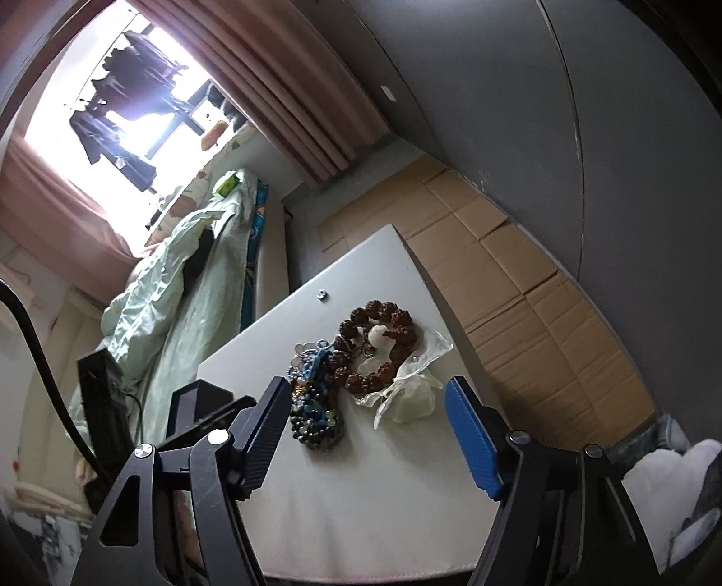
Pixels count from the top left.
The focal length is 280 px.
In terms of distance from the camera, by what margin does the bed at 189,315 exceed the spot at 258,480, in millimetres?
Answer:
561
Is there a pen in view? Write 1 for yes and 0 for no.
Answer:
0
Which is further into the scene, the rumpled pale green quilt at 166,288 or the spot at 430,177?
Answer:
spot at 430,177
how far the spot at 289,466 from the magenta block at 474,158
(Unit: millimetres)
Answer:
Not in this picture.
